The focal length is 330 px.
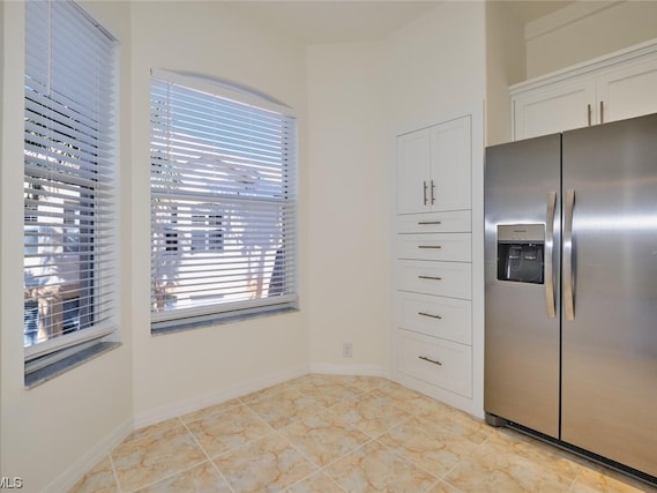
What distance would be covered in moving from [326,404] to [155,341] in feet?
4.12

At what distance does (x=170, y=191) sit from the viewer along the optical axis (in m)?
2.21

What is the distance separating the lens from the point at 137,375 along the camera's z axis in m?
2.03

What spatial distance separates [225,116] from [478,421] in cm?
278

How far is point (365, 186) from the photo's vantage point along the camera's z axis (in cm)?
293

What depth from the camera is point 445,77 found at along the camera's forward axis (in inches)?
97.7

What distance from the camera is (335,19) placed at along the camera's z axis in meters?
2.62

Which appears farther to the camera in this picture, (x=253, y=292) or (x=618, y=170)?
(x=253, y=292)

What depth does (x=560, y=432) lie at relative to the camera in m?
1.87

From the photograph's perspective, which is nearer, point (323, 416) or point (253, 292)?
point (323, 416)

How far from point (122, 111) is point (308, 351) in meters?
2.29

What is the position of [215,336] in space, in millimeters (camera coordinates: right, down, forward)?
(-828, 656, 2375)

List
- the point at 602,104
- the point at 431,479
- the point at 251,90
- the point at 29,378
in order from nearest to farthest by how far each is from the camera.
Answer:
the point at 29,378
the point at 431,479
the point at 602,104
the point at 251,90

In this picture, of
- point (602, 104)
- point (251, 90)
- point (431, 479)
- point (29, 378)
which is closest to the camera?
point (29, 378)

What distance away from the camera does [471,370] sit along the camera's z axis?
230cm

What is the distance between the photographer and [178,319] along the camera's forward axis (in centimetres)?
229

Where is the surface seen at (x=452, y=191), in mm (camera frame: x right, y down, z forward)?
(887, -400, 2430)

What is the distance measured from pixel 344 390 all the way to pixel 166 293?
1.53 m

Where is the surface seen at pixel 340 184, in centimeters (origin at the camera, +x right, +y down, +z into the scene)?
(10, -56, 296)

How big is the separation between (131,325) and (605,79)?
3.28 metres

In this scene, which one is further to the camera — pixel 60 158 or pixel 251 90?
pixel 251 90

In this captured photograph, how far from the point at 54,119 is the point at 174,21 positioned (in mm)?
1139

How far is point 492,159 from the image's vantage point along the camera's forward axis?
2.16 m
